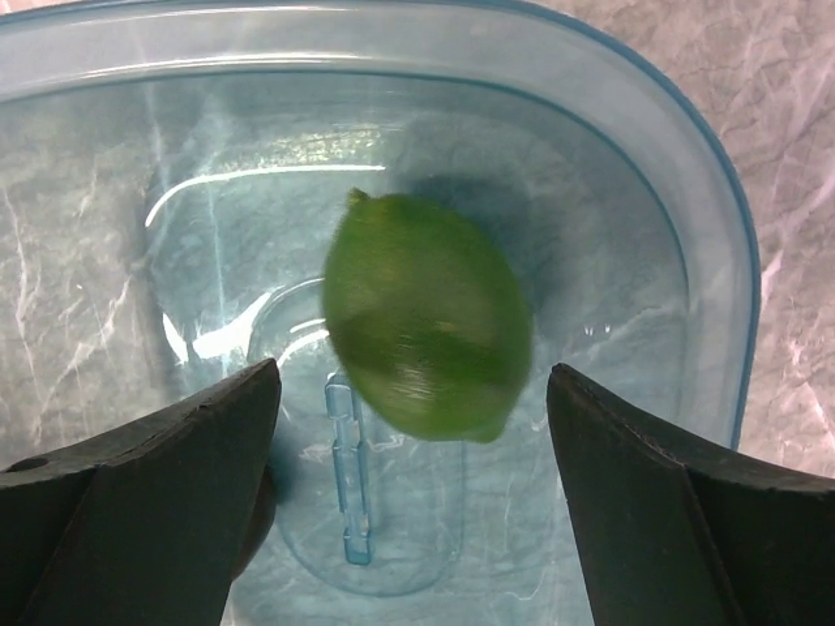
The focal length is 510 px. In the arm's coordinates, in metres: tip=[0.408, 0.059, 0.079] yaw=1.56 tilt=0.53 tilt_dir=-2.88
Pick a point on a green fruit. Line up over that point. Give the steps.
Green fruit: pixel (427, 316)
Where the gripper would land: (415, 360)
Gap right in the image ≈ 0.003 m
Gap up in the image ≈ 0.013 m
Image right, in the arm's axes = (cos(yaw), sin(yaw)) = (cos(1.56), sin(1.56)) = (0.011, 1.000)
Image up, in the arm's axes = (-sin(yaw), cos(yaw)) = (-1.000, 0.011)
Move = gap right · image right + gap up · image up = 0.003 · (0.011, 1.000) + 0.013 · (-1.000, 0.011) = (-0.013, 0.003) m
Target = tip + move = (0.408, 0.059) + (-0.013, 0.003) = (0.395, 0.062) m
Length of the move = √((-0.013)² + 0.003²) = 0.013 m
Lined up before moving (within 0.02 m)? 0.013 < 0.02, so yes
